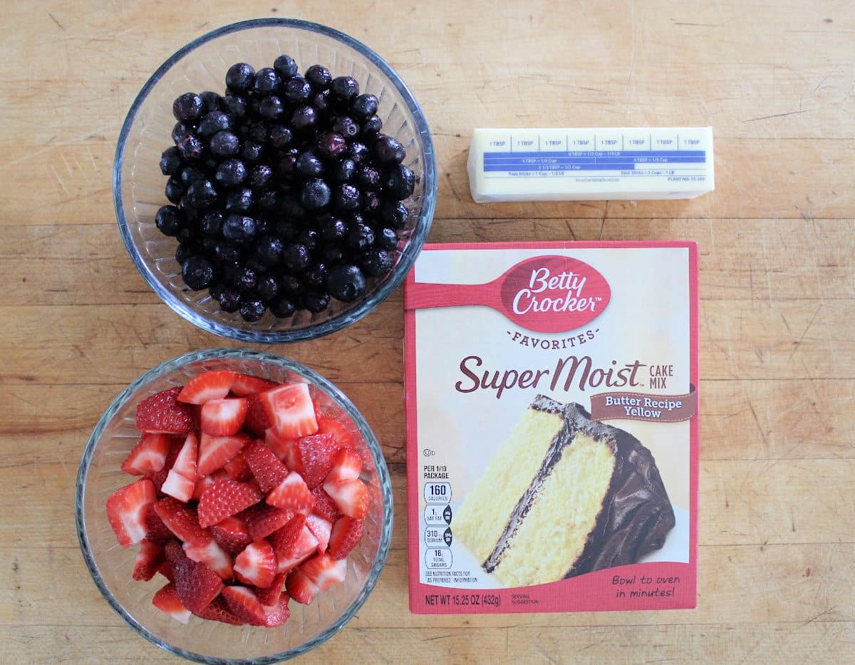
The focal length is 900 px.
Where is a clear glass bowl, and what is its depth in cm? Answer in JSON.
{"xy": [210, 75], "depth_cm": 44.3}
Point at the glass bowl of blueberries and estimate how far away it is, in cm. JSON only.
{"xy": [274, 179], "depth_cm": 40.6}
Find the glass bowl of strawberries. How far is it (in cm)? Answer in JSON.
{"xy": [234, 507], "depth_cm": 41.3}
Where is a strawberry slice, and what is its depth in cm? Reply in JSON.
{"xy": [192, 579], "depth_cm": 41.5}
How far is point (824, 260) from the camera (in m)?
0.489
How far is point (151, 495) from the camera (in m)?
0.430
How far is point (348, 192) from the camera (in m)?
0.399
